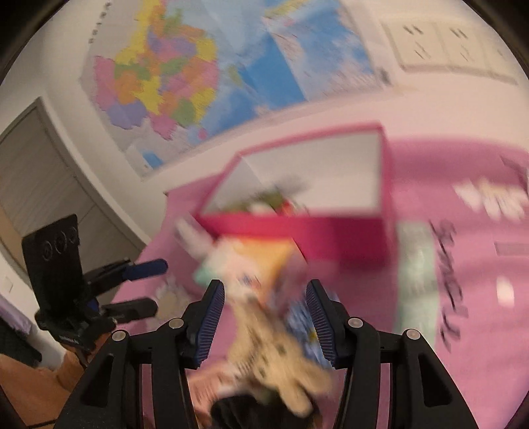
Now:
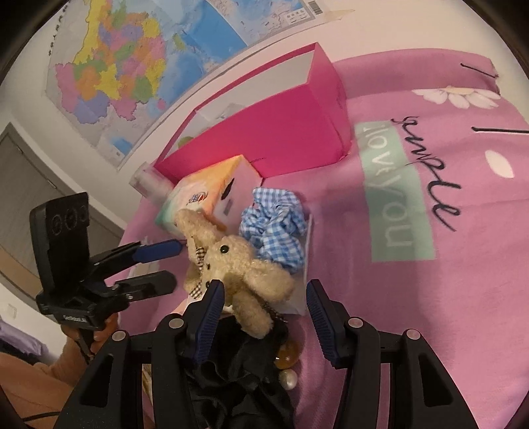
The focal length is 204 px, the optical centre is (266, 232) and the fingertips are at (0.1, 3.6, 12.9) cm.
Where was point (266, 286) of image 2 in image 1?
[313, 385]
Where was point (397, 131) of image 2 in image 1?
[433, 241]
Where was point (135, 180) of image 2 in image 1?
[175, 229]
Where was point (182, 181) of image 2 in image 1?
[224, 241]
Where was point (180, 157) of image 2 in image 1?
[228, 222]
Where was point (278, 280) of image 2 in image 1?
[322, 381]
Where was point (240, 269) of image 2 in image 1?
[294, 370]
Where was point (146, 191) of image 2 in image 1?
[186, 243]
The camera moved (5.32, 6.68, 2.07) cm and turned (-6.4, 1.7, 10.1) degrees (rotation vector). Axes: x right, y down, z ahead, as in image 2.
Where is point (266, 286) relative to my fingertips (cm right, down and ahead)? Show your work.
Match in image 1: (313, 385)
Lens distortion: too large to triangulate
Depth by eye ≈ 11.6 cm
Right of the camera = (x − centre x) × depth / focal length = (266 − 266) × 11.6 / 204 = 0.0 cm
Down from the camera = (y − centre y) × depth / focal length = (286 − 232) × 11.6 / 204 = 3.1 cm
From the fingertips = (right, down, depth) − fingertips = (0.0, 3.1, 11.6) − (0.1, 3.6, 12.9) = (-0.1, -0.5, -1.3) cm
Is that point where the fingertips would close? yes
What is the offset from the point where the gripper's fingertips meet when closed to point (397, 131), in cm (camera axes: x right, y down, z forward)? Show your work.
Match in image 1: (433, 241)
Lens distortion: too large to triangulate
Depth by eye ≈ 15.8 cm
Right of the camera ≈ 13.5 cm
Down from the camera ≈ -10.4 cm
From the fingertips = (right, down, depth) − fingertips = (13.5, -10.4, 15.8) − (0.1, 3.6, 12.9) = (13.4, -14.0, 2.9) cm
Is that point where the fingertips would close? no
